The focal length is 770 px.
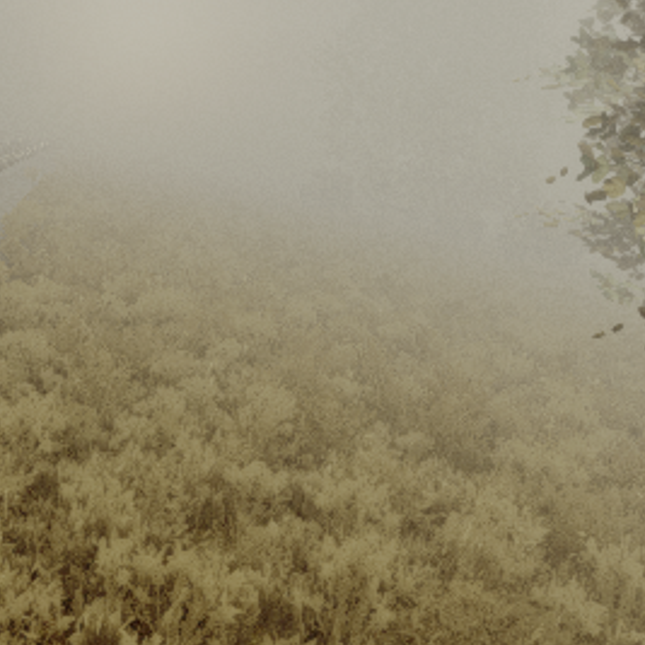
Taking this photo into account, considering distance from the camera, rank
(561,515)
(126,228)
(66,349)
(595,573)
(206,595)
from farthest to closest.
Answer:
(126,228) > (66,349) > (561,515) > (595,573) > (206,595)

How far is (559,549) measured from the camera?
6959 mm

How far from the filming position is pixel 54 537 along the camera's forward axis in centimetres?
480

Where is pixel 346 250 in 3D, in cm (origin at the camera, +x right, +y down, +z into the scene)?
(61, -241, 2515)

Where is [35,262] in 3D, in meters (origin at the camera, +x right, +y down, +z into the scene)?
(-4.55, -0.93, 11.69)

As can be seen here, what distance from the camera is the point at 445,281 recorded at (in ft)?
69.2

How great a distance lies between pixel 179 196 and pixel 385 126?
27.3 m

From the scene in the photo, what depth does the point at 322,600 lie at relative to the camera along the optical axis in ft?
16.4

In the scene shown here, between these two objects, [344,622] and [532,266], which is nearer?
[344,622]

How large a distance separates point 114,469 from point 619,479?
5.28 meters

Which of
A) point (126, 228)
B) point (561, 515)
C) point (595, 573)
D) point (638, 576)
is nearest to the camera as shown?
point (638, 576)

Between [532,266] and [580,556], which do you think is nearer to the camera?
[580,556]

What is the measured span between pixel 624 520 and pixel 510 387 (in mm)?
5208

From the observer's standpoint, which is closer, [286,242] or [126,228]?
[126,228]

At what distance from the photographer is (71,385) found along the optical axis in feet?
23.9

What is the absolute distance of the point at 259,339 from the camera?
1048cm

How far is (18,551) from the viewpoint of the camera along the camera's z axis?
16.5 ft

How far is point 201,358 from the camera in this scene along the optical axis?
9.70m

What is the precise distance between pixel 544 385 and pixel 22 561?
352 inches

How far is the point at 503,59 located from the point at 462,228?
12.3 metres
